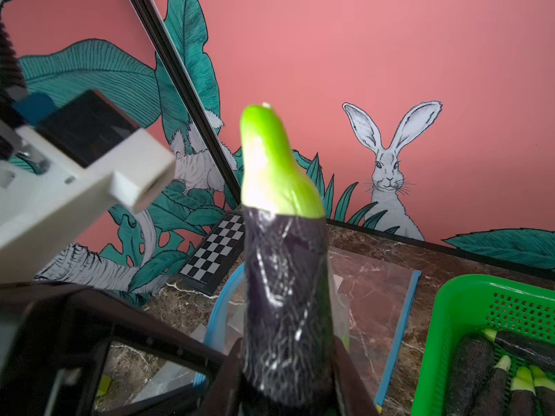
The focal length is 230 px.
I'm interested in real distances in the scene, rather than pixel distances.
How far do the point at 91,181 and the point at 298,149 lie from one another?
0.54m

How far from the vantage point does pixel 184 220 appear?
747 millimetres

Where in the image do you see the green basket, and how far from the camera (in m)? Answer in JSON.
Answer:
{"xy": [437, 324], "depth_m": 0.306}

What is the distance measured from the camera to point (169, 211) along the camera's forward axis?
70.7cm

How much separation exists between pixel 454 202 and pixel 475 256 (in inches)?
5.03

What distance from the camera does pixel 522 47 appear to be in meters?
0.28

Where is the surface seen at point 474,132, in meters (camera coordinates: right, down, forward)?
(0.309, -0.110, 0.359)

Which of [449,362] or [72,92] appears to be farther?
[72,92]

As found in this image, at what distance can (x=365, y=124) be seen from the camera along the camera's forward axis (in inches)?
17.95

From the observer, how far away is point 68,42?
49.4cm

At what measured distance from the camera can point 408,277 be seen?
459 mm

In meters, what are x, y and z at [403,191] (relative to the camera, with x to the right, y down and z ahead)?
(0.270, -0.032, 0.490)

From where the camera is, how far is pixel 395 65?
0.37m

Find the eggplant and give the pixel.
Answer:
(286,288)

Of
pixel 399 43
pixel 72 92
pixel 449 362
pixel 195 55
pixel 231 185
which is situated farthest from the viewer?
pixel 231 185

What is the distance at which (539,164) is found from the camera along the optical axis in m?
0.33

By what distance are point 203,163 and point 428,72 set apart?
0.63 m

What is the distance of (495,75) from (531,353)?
0.35 meters

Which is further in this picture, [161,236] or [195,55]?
[161,236]
